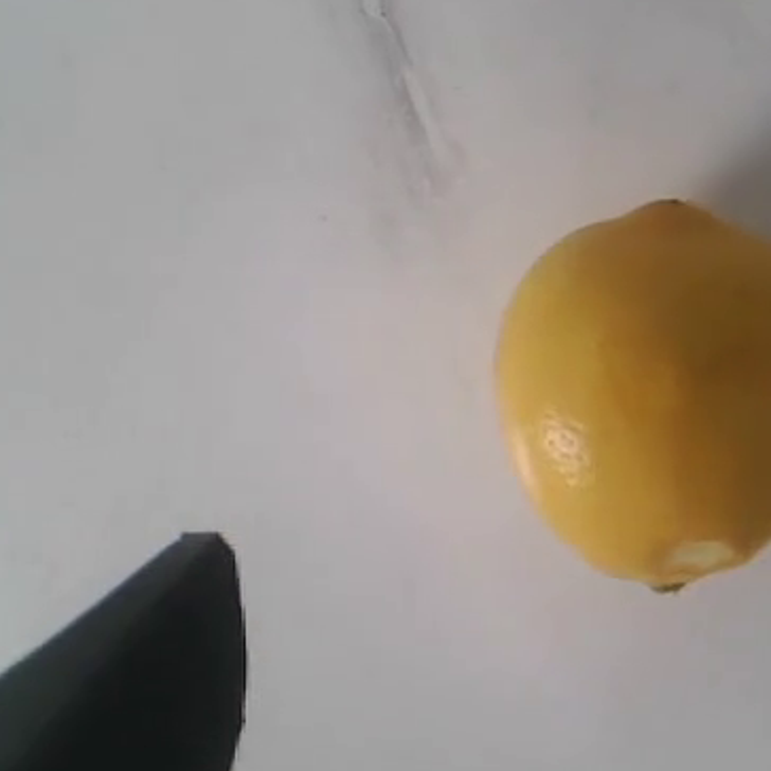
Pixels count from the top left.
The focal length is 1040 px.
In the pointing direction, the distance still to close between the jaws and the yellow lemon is 40 millimetres.
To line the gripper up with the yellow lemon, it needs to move 21 millimetres right.
